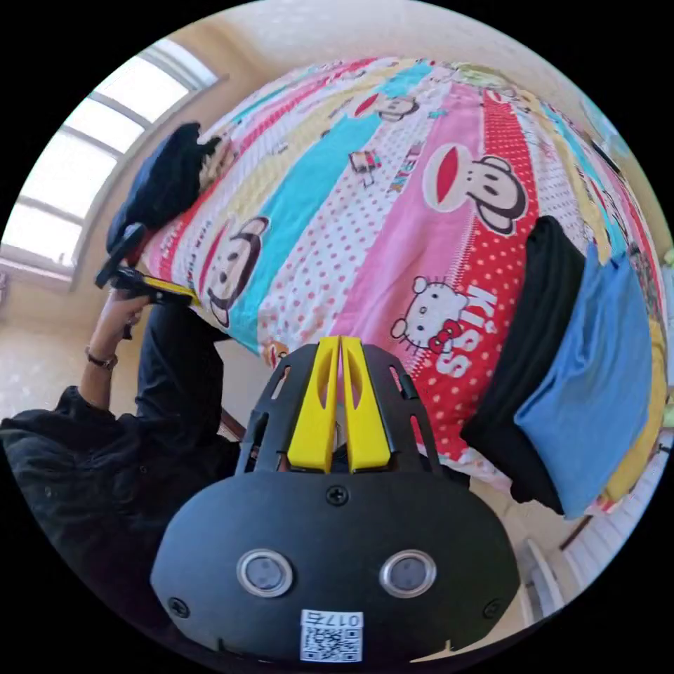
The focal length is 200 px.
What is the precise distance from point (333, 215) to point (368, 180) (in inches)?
3.31

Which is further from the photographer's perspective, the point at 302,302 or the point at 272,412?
the point at 302,302

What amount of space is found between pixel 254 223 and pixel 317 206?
0.329ft

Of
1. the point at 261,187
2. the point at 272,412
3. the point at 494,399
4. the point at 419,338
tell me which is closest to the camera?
the point at 272,412

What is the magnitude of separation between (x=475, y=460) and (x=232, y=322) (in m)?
0.343

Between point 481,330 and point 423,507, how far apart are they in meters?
0.177

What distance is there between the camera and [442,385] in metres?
0.167

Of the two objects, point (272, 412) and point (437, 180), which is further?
point (437, 180)

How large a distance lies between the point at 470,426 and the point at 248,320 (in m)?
0.269

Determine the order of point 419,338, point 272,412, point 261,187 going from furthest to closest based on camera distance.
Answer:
point 261,187
point 419,338
point 272,412

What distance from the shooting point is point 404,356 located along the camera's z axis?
0.177 m

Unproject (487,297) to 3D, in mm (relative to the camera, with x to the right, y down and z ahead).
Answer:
(151, -48, 162)

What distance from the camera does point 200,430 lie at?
0.298 m

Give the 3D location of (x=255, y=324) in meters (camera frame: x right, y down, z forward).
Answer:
(-0.104, -0.026, 0.233)

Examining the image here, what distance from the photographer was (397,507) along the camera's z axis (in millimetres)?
41

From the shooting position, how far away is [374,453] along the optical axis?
0.198ft

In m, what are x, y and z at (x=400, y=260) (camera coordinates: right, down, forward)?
(0.064, -0.087, 0.187)

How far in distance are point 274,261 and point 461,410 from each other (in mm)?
273

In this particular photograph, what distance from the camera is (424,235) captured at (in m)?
0.185

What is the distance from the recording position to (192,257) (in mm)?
283

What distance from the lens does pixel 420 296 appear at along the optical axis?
17.7 cm

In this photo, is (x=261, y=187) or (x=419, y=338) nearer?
(x=419, y=338)

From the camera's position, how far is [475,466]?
158 mm
